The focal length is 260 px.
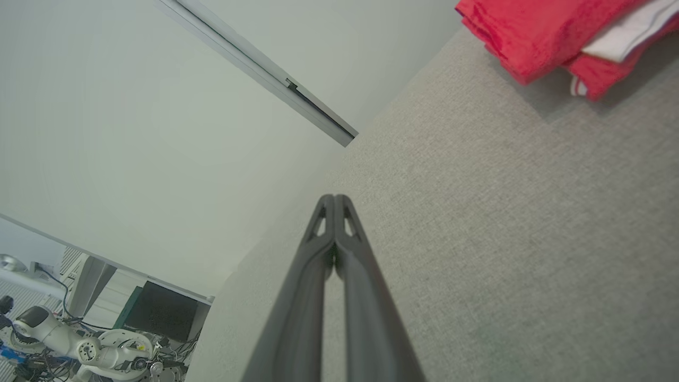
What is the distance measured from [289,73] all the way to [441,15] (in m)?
0.389

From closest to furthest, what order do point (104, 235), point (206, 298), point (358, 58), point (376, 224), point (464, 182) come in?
point (464, 182) < point (376, 224) < point (358, 58) < point (104, 235) < point (206, 298)

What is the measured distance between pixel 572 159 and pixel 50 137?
1.152 m

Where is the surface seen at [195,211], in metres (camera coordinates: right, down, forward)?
(-0.502, 0.087, 0.910)

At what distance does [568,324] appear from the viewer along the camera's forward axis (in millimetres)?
122

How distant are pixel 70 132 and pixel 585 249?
1.099m

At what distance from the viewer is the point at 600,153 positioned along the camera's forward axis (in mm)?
144

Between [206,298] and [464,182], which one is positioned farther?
[206,298]

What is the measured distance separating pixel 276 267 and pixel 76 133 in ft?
2.589

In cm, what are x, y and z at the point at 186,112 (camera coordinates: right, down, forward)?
(-41.9, -20.6, 71.3)

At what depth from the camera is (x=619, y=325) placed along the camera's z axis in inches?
4.29

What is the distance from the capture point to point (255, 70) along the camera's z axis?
26.08 inches

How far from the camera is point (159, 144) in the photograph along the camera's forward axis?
2.489ft

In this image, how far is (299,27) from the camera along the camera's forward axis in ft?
1.999

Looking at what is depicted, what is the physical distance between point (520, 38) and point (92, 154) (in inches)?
41.39

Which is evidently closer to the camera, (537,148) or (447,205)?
(537,148)

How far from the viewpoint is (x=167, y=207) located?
892 millimetres

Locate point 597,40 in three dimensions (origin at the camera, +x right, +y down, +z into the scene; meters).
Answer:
(0.149, -0.084, 0.141)

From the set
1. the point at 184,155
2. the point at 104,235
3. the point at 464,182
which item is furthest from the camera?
the point at 104,235

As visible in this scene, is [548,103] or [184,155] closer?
[548,103]

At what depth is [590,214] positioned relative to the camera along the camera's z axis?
0.445 ft

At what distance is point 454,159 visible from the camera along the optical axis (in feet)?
0.744

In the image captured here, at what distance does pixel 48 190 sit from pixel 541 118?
50.68 inches
